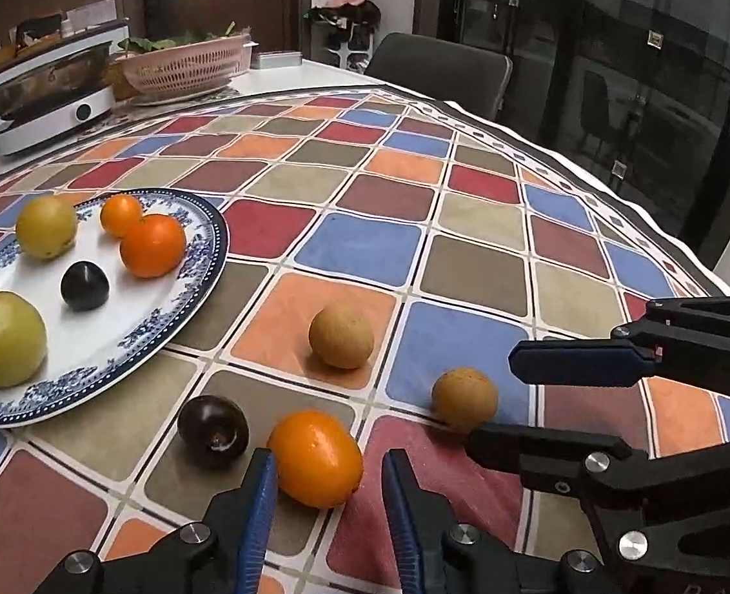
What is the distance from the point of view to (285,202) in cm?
28.3

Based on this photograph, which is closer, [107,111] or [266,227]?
[266,227]

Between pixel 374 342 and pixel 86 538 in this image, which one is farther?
pixel 374 342

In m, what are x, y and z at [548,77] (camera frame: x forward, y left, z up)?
(1.208, -0.690, 0.840)

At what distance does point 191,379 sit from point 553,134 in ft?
4.989

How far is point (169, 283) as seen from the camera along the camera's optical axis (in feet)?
0.651

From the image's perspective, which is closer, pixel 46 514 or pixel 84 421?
pixel 46 514

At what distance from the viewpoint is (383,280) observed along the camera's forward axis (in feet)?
0.726

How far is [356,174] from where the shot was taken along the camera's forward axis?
331mm

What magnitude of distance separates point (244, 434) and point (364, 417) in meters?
0.049

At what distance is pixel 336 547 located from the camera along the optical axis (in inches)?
4.46

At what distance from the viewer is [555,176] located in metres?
0.404

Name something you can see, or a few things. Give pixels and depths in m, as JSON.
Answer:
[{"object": "dark plum", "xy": [213, 432], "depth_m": 0.121}, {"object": "blue-and-white plate", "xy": [205, 257], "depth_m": 0.208}, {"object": "bench", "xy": [495, 257], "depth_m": 0.254}]

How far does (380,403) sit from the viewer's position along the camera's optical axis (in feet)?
0.526

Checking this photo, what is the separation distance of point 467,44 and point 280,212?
1.759m

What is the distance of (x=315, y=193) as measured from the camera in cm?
29.7

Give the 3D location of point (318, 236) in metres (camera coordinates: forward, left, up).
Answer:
(0.251, 0.029, 0.039)

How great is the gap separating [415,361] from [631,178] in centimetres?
130.1
